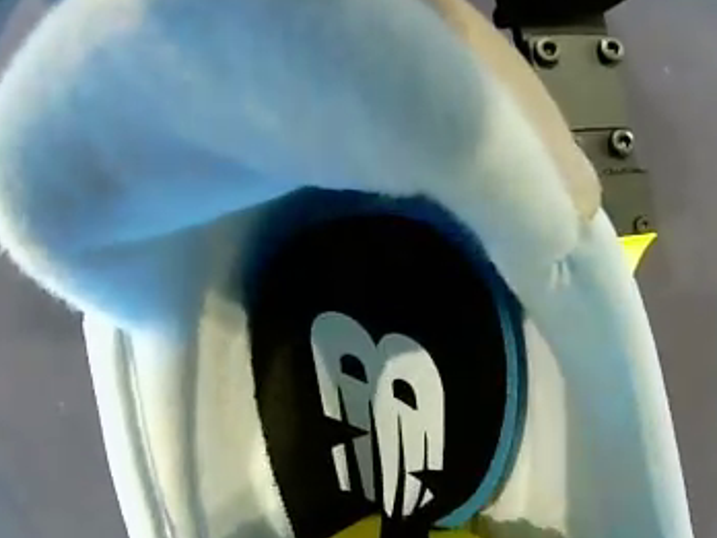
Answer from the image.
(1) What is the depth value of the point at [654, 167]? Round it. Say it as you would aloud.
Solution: Twelve centimetres
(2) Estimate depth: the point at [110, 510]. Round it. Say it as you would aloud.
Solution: Fifteen centimetres
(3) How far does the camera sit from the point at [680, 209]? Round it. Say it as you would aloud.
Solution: Twelve centimetres
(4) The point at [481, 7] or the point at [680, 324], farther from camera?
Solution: The point at [481, 7]
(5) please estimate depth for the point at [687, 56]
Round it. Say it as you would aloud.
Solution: Twelve centimetres
